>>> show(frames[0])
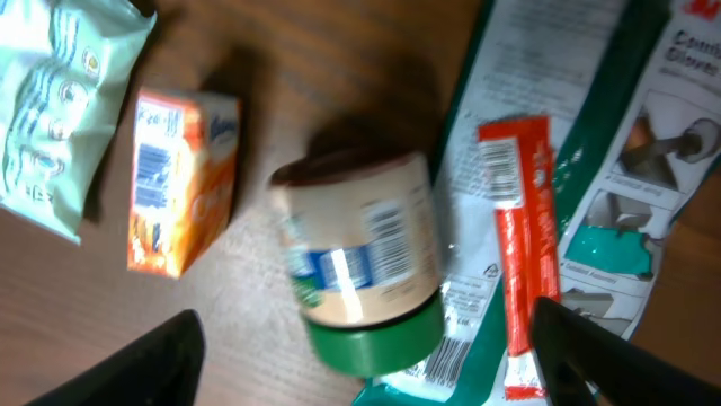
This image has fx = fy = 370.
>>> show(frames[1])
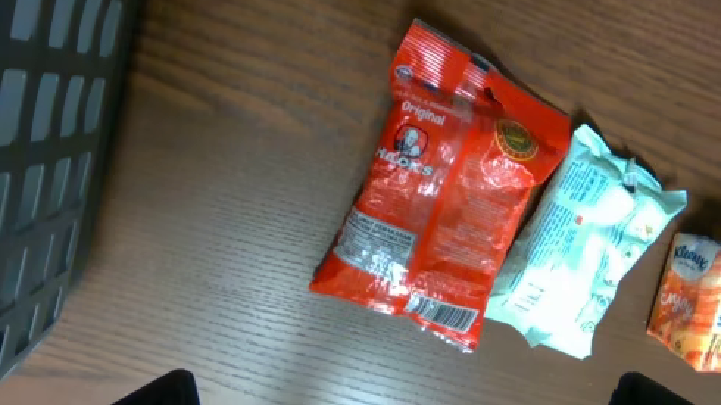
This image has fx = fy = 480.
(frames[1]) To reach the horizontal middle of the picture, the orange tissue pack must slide left.
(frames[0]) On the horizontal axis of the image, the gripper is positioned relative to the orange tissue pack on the right.
